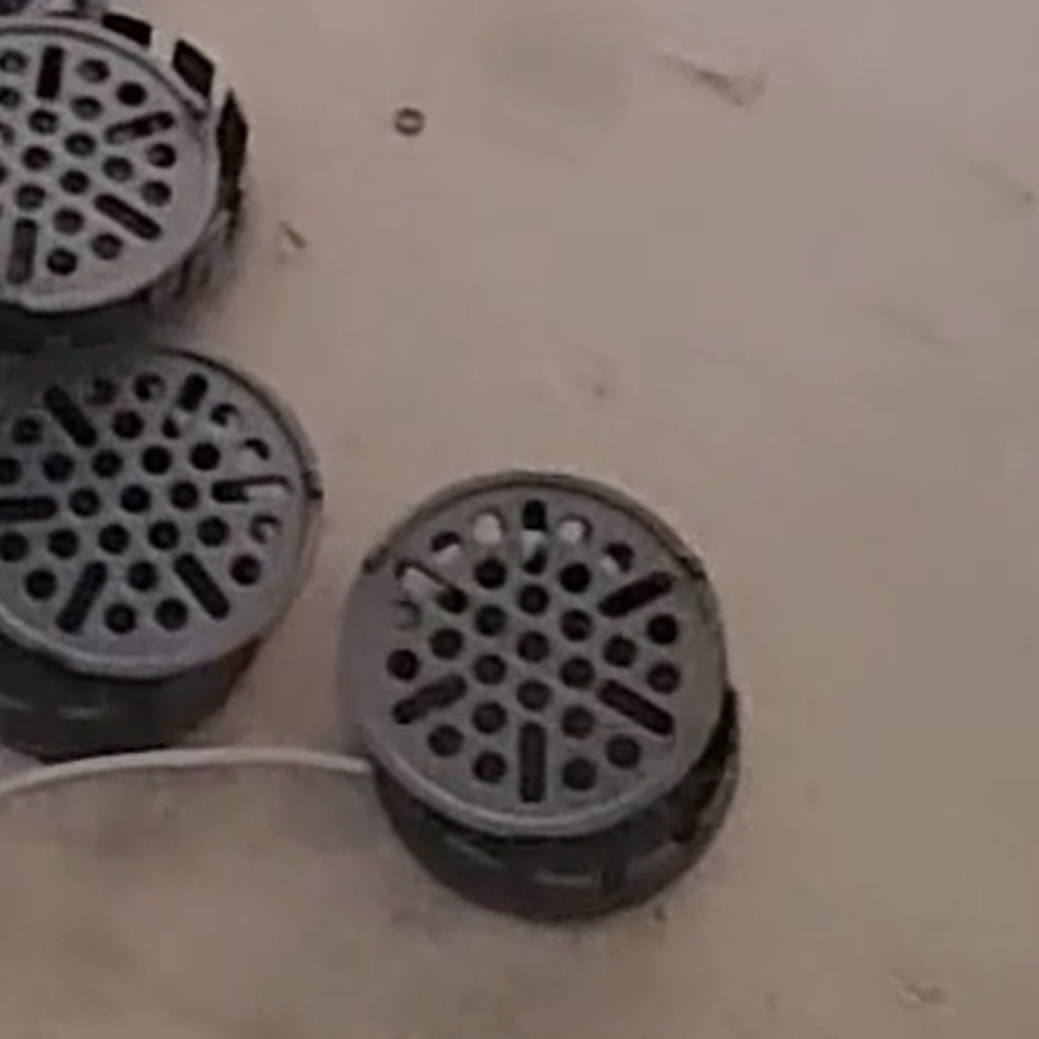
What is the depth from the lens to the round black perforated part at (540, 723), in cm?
71.0
